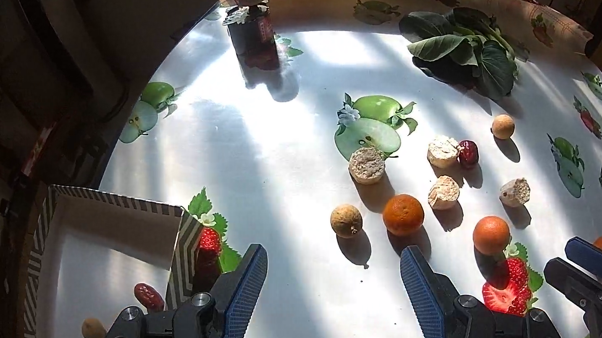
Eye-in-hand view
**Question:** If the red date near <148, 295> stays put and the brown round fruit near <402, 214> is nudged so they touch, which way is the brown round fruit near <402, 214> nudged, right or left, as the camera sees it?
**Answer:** left

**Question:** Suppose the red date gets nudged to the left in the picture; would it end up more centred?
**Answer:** no

